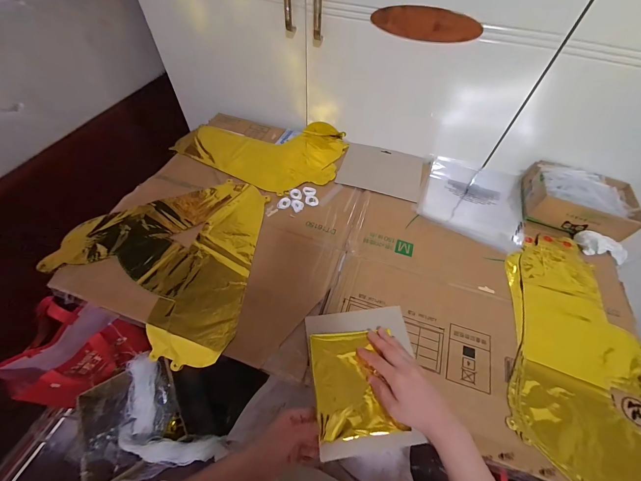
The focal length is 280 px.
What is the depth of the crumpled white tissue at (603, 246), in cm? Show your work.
Edge pixels: (573, 238), (627, 254)
Physical size ~ 11.3 cm
Apparent size = sqrt((627 - 573)**2 + (254 - 238)**2) = 56 px
Distance = focal length * physical size / apparent size = 280 * 11.3 / 56 = 56.5 cm
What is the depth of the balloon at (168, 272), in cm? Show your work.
Edge pixels: (74, 227), (227, 346)
Physical size ~ 36.1 cm
Apparent size = sqrt((227 - 74)**2 + (346 - 227)**2) = 194 px
Distance = focal length * physical size / apparent size = 280 * 36.1 / 194 = 52.1 cm
